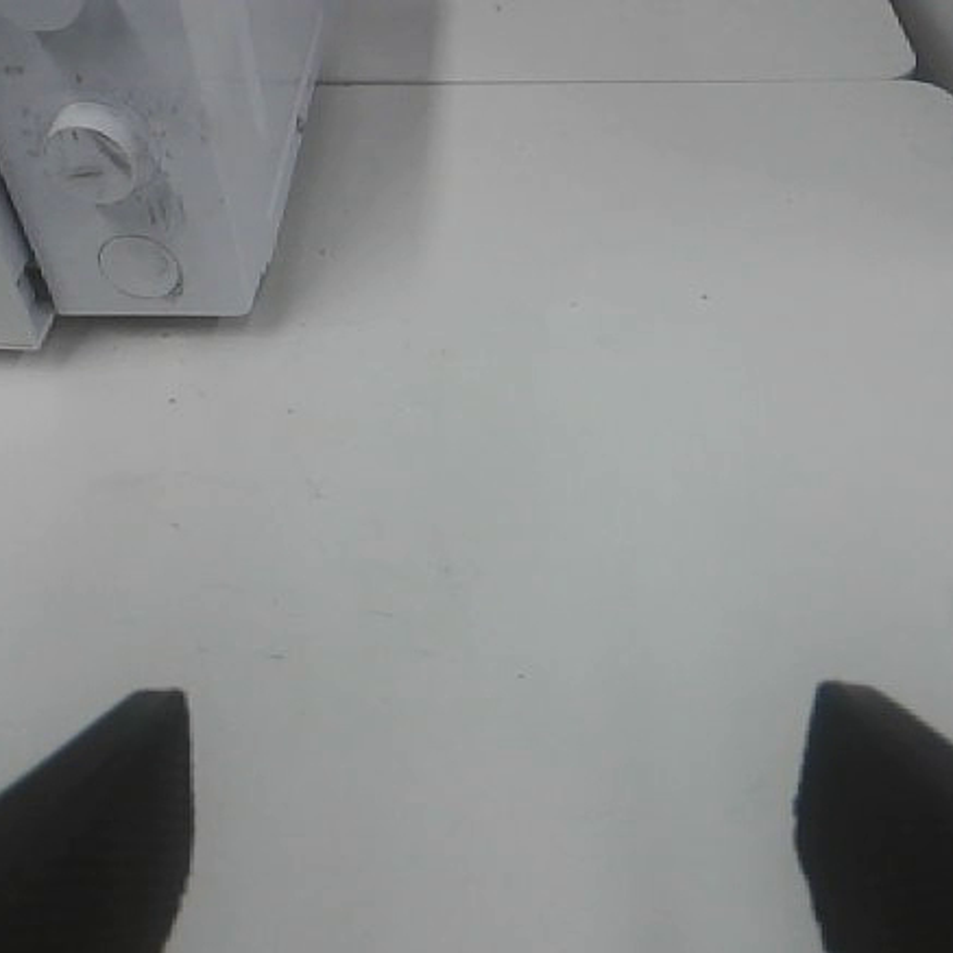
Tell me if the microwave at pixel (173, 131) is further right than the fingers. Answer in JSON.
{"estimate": false}
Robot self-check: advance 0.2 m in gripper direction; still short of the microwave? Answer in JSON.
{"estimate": true}
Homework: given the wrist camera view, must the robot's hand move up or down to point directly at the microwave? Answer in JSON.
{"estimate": "up"}
